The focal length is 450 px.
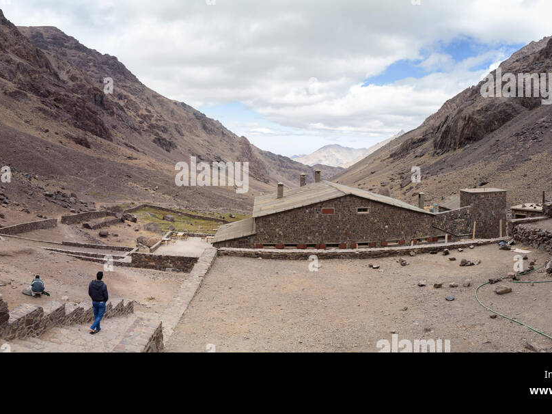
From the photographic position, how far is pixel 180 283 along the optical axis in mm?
21741

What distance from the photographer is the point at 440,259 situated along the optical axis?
54.6ft

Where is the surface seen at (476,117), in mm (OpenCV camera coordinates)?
(34509, -15639, 84651)

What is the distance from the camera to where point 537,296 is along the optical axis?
37.0 ft

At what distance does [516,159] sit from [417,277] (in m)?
58.1

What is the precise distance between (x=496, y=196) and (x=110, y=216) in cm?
3671

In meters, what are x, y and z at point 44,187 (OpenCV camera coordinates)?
(-30.20, -2.55, 54.89)

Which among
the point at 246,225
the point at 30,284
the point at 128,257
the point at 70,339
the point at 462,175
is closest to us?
the point at 70,339

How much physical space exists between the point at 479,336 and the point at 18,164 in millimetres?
64383

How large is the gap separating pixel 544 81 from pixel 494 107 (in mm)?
8232

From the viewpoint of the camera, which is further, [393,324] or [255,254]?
[255,254]

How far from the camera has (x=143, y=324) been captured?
26.2 ft

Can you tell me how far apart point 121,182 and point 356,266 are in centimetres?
6603

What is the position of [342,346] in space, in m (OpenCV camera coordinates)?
(1.30, 2.83, 9.40)

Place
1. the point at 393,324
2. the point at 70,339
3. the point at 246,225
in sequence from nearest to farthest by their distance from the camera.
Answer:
the point at 70,339
the point at 393,324
the point at 246,225

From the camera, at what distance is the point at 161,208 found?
196 feet

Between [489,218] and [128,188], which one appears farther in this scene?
[128,188]

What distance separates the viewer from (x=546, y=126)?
232ft

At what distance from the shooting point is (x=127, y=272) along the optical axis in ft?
72.2

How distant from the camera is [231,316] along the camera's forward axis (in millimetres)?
11109

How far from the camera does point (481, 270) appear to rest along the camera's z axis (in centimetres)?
1447

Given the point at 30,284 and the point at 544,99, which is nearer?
the point at 30,284

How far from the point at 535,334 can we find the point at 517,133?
239ft
